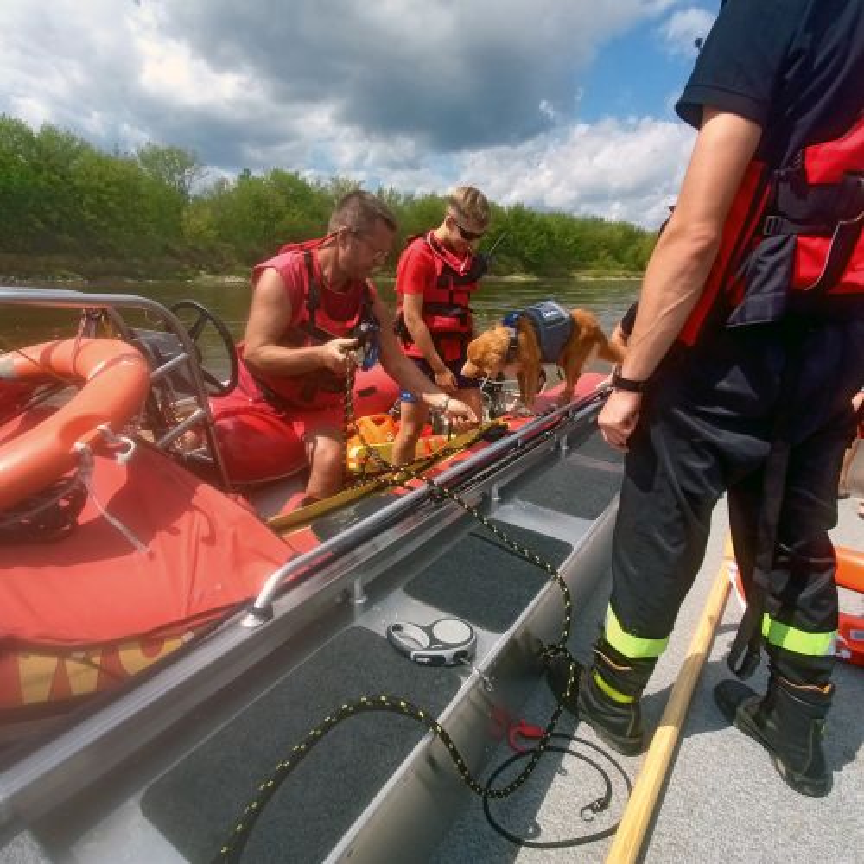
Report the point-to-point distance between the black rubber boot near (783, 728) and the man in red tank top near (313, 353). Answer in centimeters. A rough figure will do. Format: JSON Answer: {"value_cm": 173}
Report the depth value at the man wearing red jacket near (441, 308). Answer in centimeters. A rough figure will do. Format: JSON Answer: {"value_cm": 363}
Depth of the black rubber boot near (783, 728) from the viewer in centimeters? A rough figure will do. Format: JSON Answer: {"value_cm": 171}
